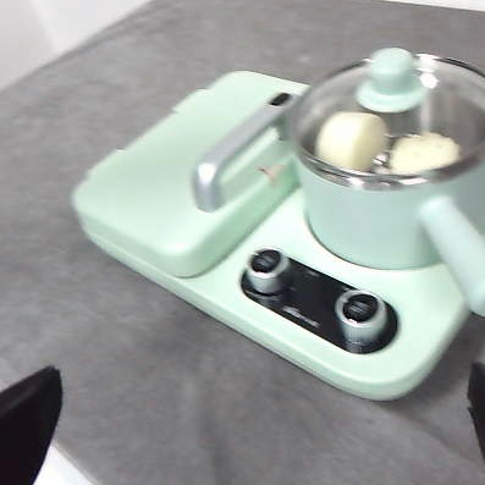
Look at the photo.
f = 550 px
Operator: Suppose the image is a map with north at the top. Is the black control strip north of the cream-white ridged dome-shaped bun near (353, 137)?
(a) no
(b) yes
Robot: a
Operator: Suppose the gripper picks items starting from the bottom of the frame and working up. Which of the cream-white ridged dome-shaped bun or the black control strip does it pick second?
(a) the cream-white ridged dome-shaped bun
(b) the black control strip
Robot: a
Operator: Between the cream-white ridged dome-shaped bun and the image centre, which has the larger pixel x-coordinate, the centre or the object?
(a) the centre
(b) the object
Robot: b
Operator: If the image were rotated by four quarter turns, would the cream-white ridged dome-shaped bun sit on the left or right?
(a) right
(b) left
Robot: a
